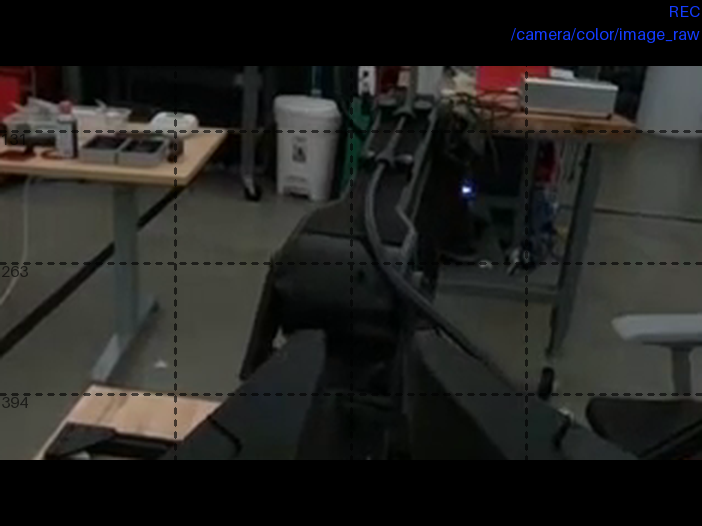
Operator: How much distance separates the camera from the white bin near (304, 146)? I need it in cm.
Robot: 473 cm
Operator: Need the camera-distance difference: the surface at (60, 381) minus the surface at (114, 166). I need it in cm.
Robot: 35 cm
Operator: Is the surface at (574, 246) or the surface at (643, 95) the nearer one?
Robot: the surface at (574, 246)
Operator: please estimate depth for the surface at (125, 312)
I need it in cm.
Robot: 276 cm
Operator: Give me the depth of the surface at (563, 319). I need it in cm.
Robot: 276 cm
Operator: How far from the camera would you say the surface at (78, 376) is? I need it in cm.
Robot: 260 cm
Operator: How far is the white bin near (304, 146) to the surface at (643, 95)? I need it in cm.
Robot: 302 cm
